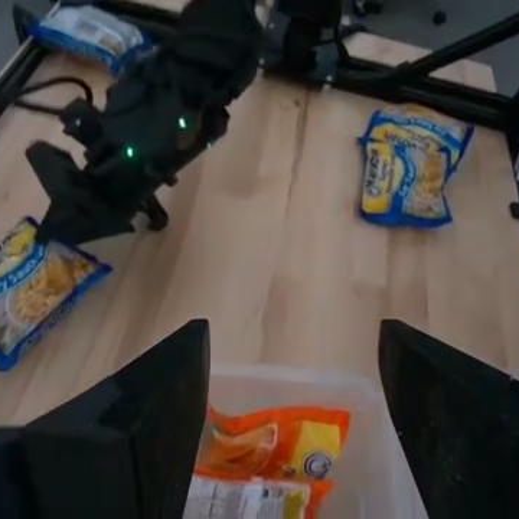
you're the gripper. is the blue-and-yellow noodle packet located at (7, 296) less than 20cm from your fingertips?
No
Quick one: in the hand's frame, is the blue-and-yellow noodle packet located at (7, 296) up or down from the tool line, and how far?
Down: 11.9cm
